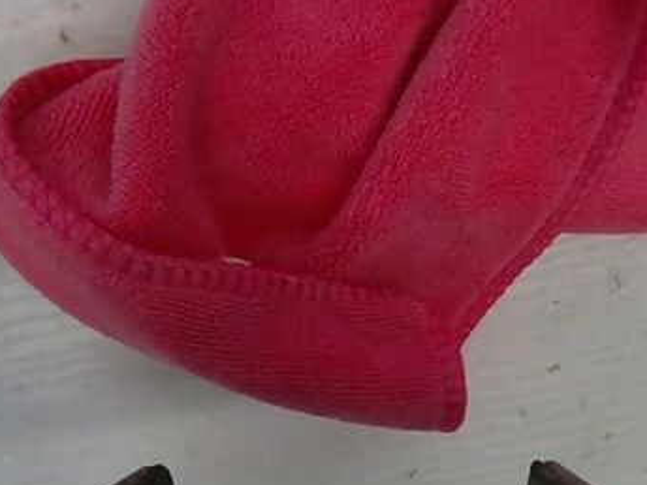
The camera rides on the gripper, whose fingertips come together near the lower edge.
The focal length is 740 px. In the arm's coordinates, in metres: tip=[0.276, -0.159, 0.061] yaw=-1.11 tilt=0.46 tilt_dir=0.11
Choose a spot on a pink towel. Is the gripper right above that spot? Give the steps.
Pink towel: at (369, 100)
Where the gripper would land: (326, 371)
Offset right in the image ≈ 0.008 m
Offset up in the image ≈ 0.070 m
Image right, in the arm's axes = (cos(yaw), sin(yaw)) = (cos(-1.11), sin(-1.11)) = (0.445, -0.896)
Image up, in the arm's axes = (-sin(yaw), cos(yaw)) = (0.896, 0.445)
Move = offset right × image right + offset up × image up = 0.008 × (0.445, -0.896) + 0.070 × (0.896, 0.445) = (0.066, 0.024) m
Goal = tip + move = (0.276, -0.159) + (0.066, 0.024) = (0.342, -0.135) m
Distance to move = √(0.066² + 0.024²) = 0.070 m
Lined up (within 0.02 m)? 0.070 ≥ 0.02, so no
